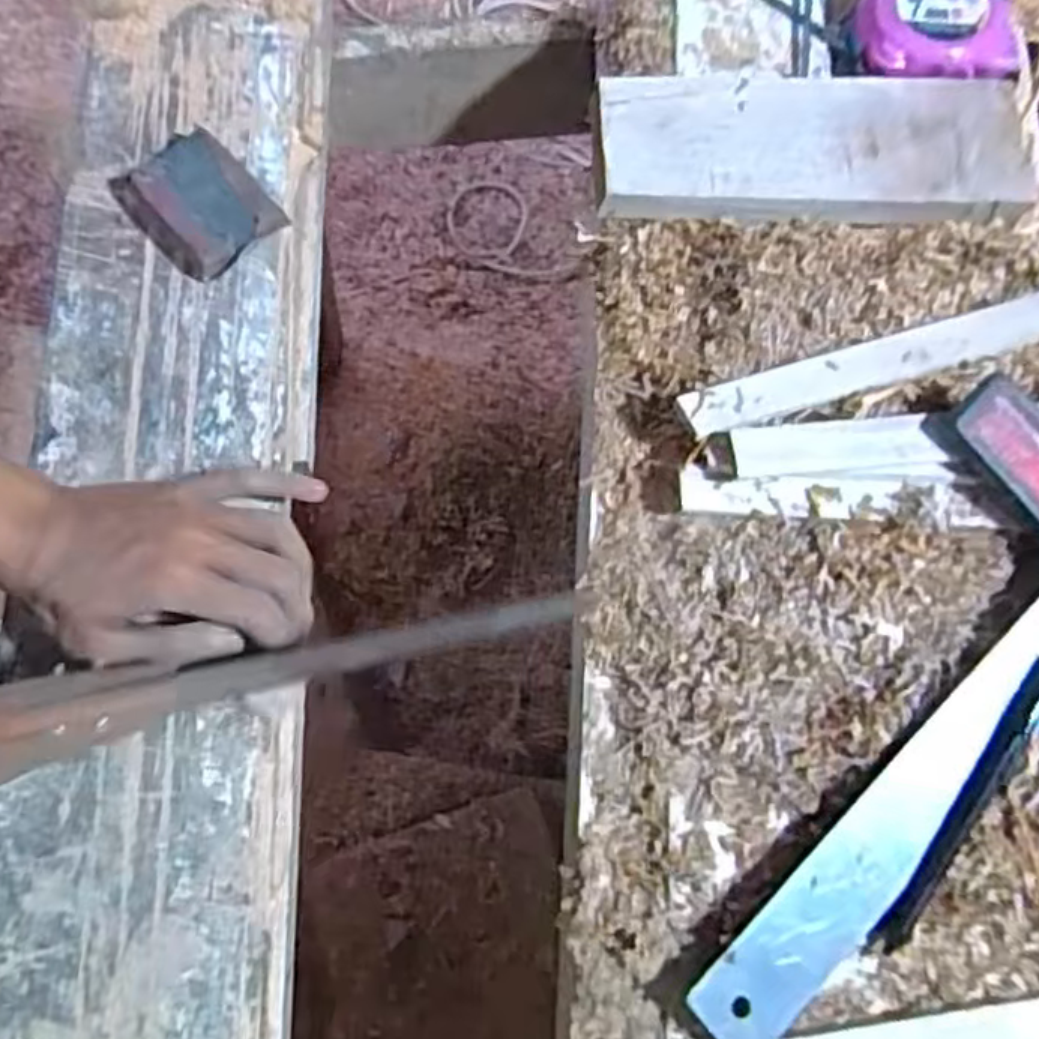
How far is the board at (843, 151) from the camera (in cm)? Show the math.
Opposite edges: (598, 146), (1031, 157)
Real span ≈ 23.7 cm
Span in pixels = √((1031 - 598)² + (157 - 146)²) = 433 px
Focal length ≈ 890 px
Depth = focal length · real span / span in pixels = 890 · 23.7 / 433 = 48.7 cm
